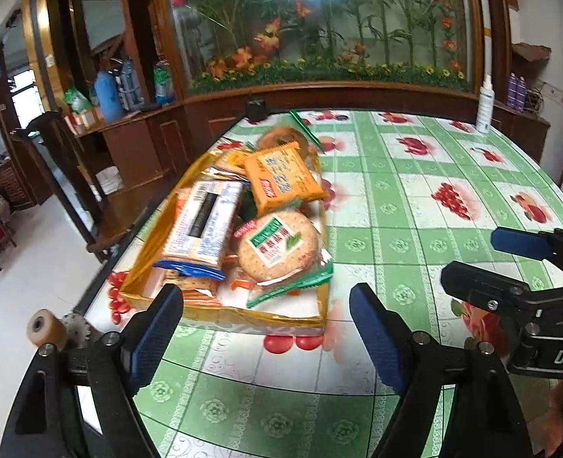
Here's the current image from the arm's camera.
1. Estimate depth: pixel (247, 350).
195 mm.
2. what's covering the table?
The table has a green and white checked cloth with fruit and flower prints.
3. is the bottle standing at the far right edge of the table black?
No, that bottle is white.
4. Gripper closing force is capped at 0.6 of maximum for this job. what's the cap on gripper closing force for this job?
Closing force is capped at 0.6 of maximum.
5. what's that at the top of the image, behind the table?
It's a big wood-framed glass display with plants and orange leaves or flowers inside.
